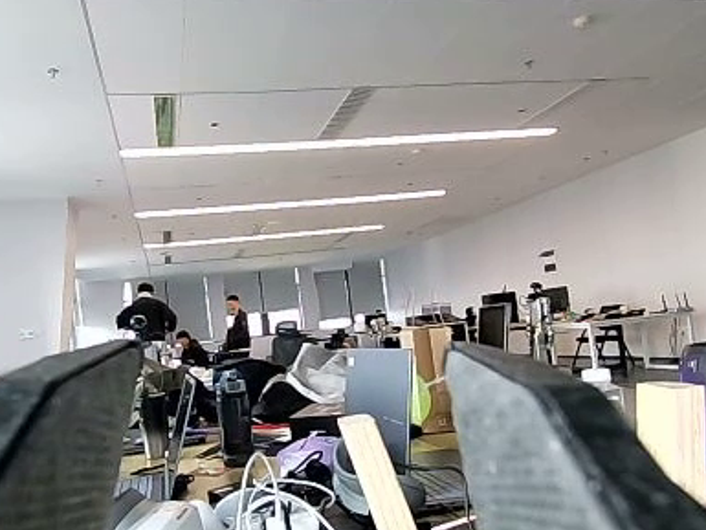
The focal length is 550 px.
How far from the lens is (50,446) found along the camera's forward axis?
6.2 centimetres

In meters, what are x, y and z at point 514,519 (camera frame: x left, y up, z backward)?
(-0.021, -0.034, -0.073)

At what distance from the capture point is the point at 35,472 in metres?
0.059

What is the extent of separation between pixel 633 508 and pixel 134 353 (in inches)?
2.94

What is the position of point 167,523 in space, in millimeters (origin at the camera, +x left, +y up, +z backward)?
(187, -261, -519)

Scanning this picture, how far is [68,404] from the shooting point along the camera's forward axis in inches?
2.64

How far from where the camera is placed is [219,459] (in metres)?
1.320

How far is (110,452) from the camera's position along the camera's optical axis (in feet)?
0.264

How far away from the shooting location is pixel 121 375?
8.5 cm

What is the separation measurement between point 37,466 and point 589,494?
6.1 cm

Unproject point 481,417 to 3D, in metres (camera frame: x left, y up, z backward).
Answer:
(-0.019, -0.023, -0.083)

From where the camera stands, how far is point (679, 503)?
0.056 meters

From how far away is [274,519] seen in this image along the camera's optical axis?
0.569 metres

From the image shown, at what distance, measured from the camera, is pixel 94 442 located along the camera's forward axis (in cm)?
7.4
